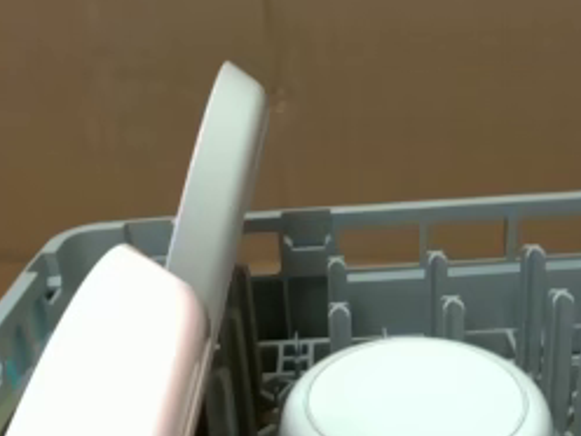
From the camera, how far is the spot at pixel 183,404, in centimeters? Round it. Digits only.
13

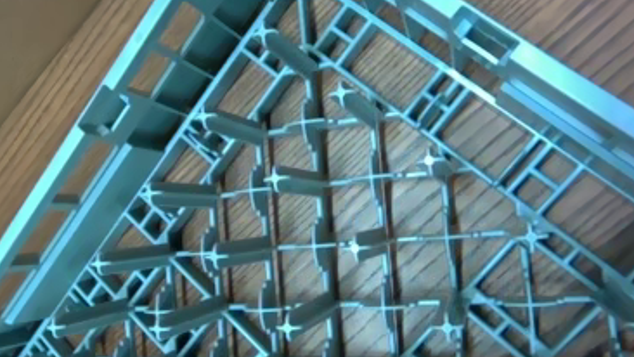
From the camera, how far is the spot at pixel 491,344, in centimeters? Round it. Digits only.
33

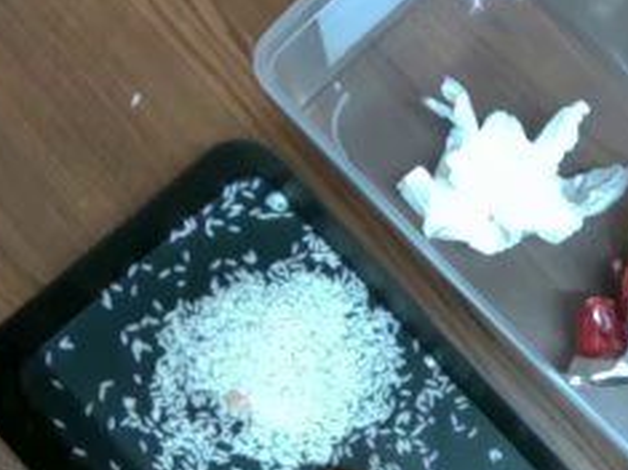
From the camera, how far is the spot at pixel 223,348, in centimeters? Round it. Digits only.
48

